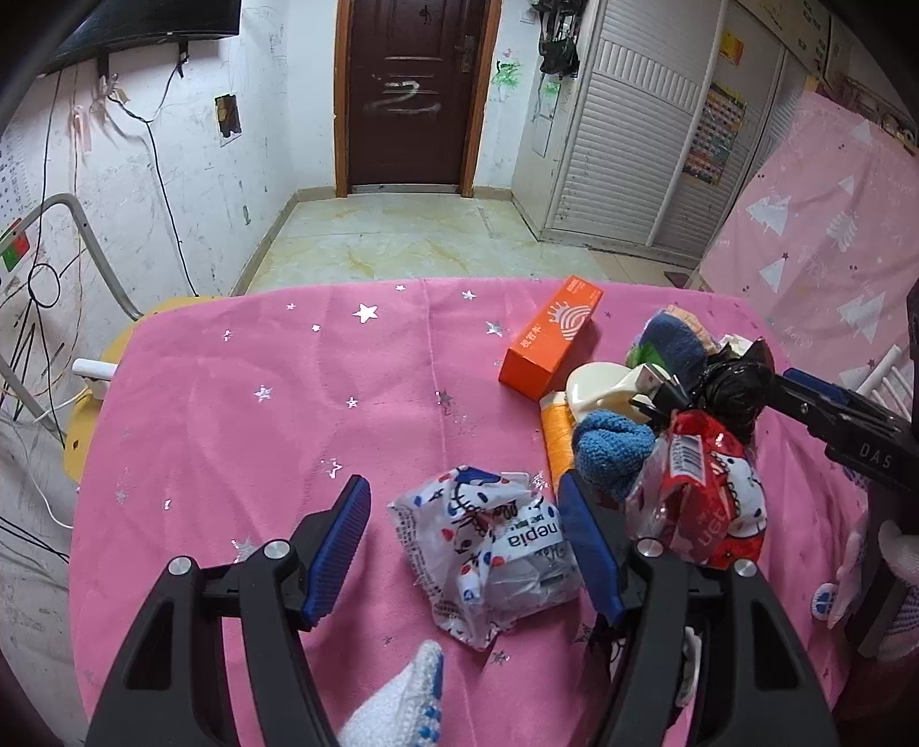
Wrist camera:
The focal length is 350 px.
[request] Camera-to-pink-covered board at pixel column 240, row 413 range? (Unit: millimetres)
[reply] 146
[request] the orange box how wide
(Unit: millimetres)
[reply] 23
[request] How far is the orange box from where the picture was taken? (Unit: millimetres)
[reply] 161
